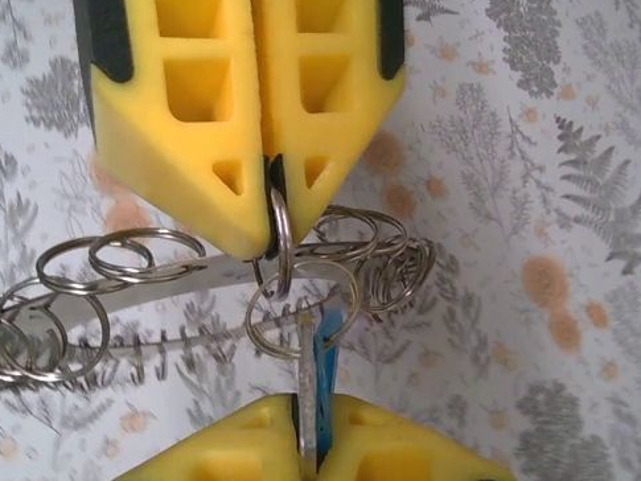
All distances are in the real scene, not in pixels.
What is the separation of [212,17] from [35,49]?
0.32 m

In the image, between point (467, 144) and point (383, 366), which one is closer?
point (383, 366)

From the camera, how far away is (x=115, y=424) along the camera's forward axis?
0.30 metres

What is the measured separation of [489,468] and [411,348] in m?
0.31

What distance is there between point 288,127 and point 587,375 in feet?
1.37

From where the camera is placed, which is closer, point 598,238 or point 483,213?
point 483,213

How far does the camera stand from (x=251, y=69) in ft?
0.27

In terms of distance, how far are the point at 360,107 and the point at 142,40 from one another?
3.8 cm

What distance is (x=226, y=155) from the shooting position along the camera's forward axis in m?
0.08

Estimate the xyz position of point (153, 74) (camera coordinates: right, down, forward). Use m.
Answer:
(-0.025, -0.025, 0.077)

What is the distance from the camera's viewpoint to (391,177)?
405 millimetres

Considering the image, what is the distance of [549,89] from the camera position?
489 mm

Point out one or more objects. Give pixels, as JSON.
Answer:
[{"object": "edge-on ring", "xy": [279, 233]}]

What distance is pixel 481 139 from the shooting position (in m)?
0.45

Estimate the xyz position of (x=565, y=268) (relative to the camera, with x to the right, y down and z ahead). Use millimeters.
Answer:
(205, 24, 440)

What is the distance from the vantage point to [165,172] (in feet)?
0.27

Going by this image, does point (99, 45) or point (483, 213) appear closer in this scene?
point (99, 45)

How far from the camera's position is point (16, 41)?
1.097 ft
